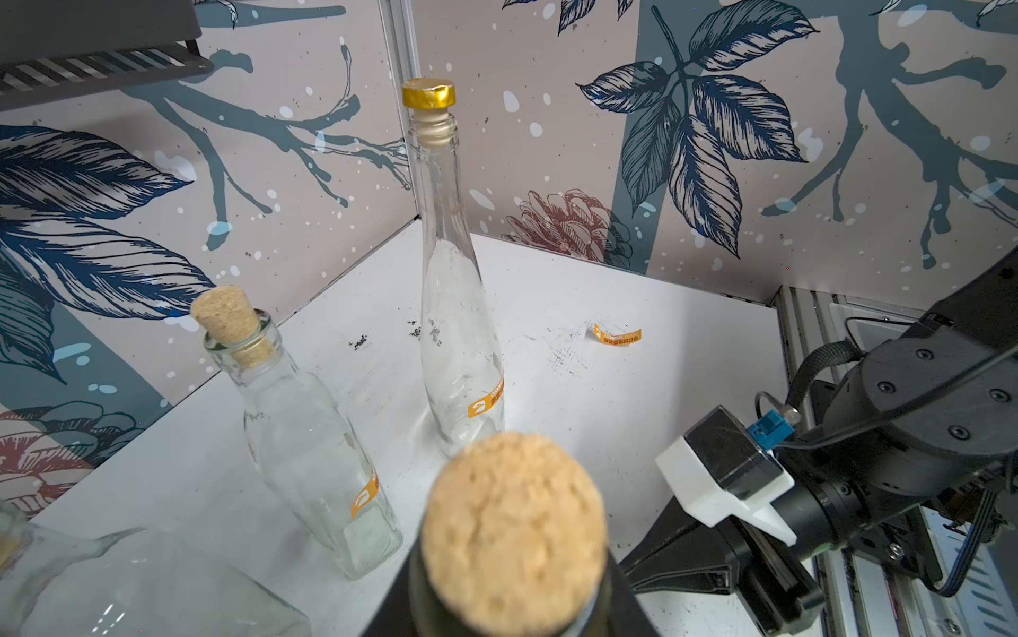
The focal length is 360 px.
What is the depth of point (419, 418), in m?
0.439
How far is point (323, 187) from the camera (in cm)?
61.4
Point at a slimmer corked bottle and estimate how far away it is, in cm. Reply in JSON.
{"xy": [313, 463], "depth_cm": 21.4}
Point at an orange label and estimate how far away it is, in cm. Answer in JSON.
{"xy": [485, 403], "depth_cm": 32.2}
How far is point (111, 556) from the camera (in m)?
0.156
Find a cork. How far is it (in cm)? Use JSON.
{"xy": [224, 312], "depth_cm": 16.2}
